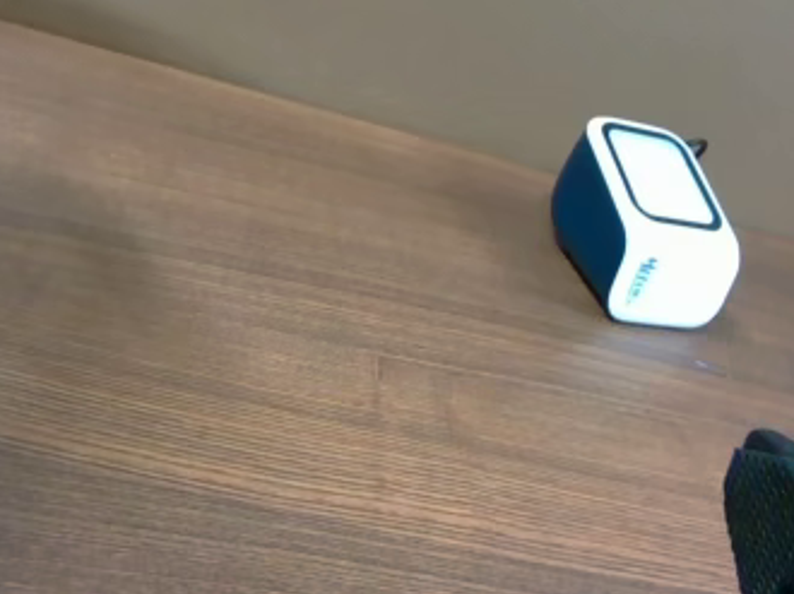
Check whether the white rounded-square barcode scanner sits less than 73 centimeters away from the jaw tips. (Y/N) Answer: Y.
